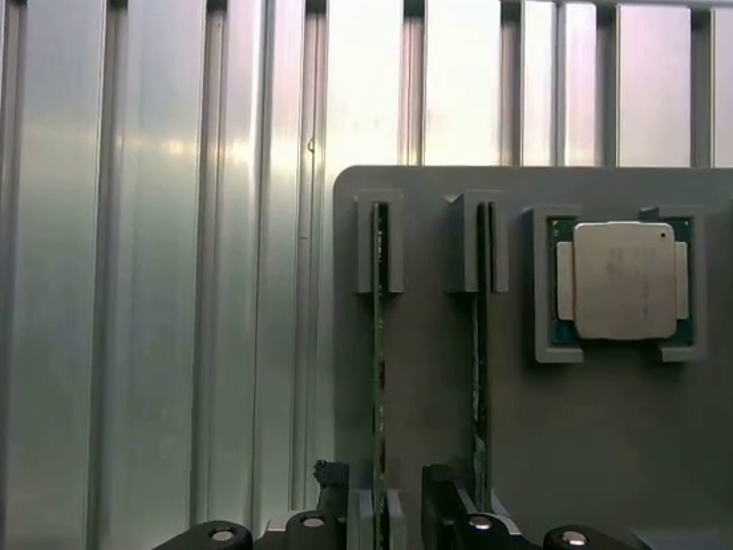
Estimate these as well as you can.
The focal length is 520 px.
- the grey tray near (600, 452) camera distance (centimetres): 20.0
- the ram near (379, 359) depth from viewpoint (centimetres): 18.3
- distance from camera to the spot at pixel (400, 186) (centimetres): 20.4
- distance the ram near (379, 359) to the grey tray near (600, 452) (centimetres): 9.6
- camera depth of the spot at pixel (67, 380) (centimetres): 19.9
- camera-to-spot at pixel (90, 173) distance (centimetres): 20.3
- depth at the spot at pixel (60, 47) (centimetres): 20.6
